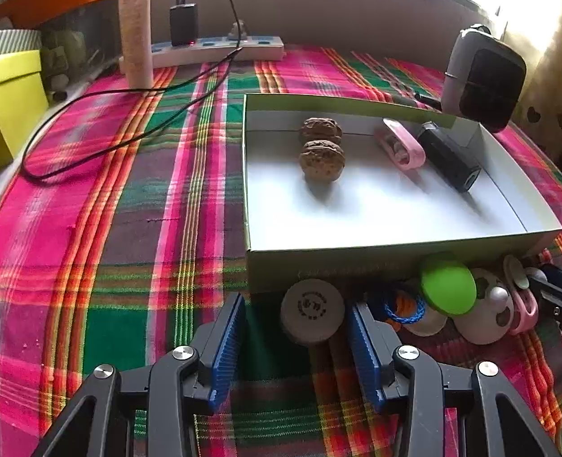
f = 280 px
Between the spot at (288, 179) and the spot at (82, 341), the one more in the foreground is the spot at (82, 341).
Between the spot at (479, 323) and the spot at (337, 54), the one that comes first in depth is the spot at (479, 323).
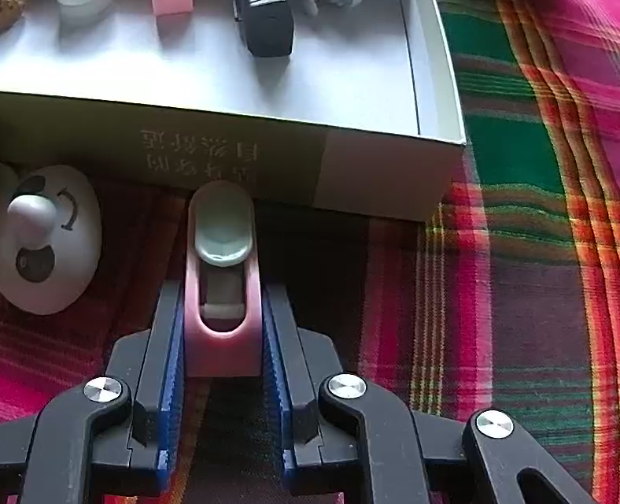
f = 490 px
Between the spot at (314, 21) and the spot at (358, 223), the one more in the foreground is the spot at (358, 223).
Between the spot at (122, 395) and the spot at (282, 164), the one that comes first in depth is the spot at (122, 395).
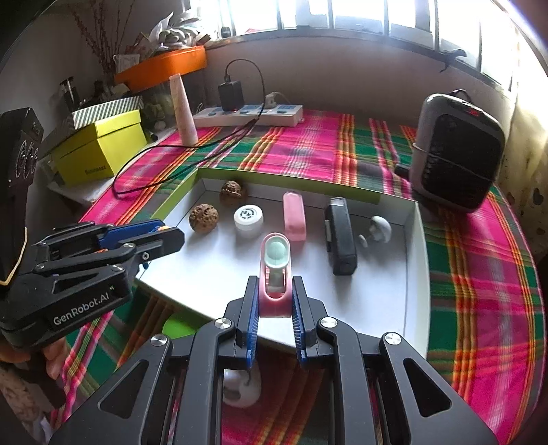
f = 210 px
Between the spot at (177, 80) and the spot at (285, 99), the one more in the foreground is the spot at (177, 80).
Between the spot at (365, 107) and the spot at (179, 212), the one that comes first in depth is the spot at (179, 212).
